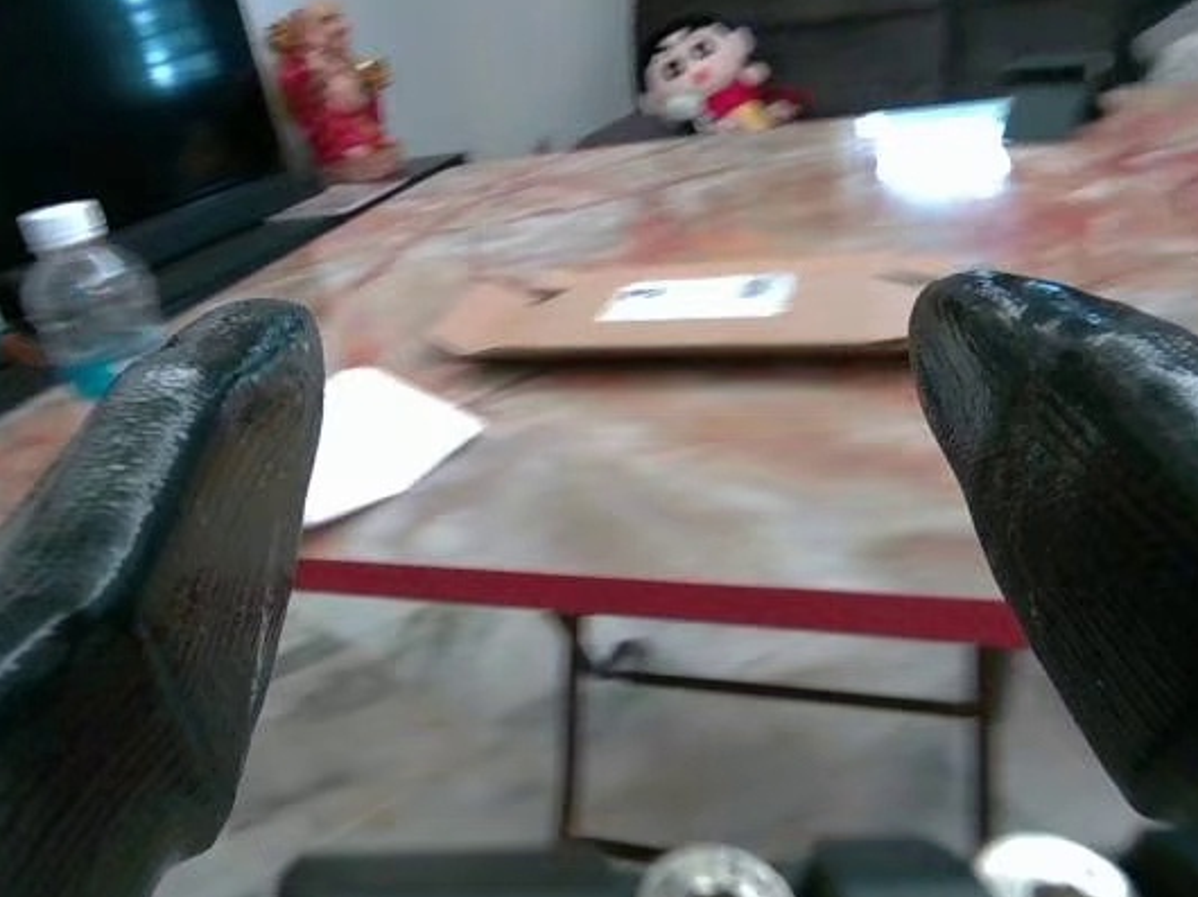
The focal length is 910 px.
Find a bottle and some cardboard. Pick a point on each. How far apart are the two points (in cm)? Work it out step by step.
Bottle: pixel (91, 299), depth ≈ 44.6 cm
Cardboard: pixel (828, 303), depth ≈ 46.5 cm
Offset across the image ≈ 36.7 cm
Depth offset = 46.5 − 44.6 = 1.9 cm
Straight-line distance = √(offset across the image² + depth offset²) = √(36.7² + 1.9²) = 36.7 cm
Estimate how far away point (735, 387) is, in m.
0.419
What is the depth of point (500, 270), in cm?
68.9
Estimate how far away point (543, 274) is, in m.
0.648
